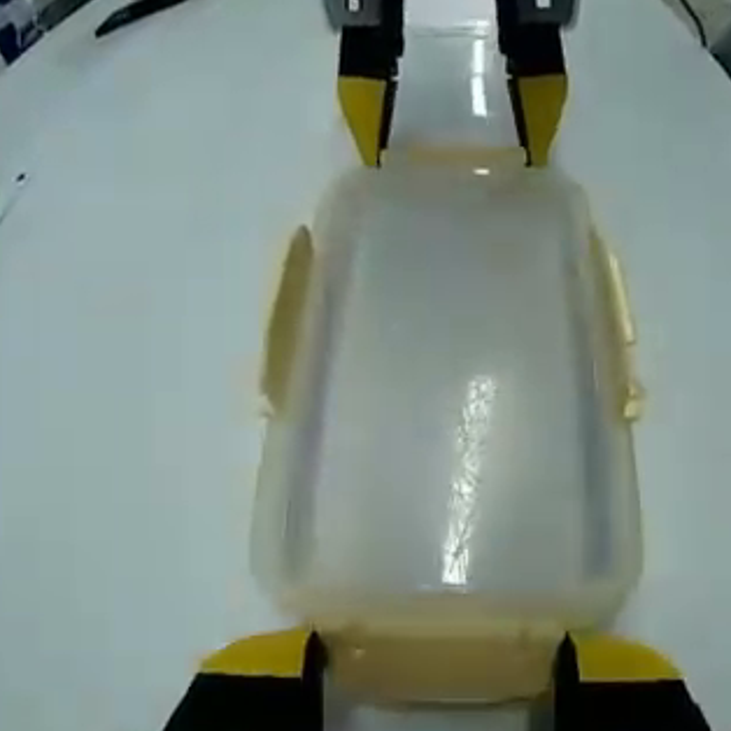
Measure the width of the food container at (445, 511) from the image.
11.6 centimetres
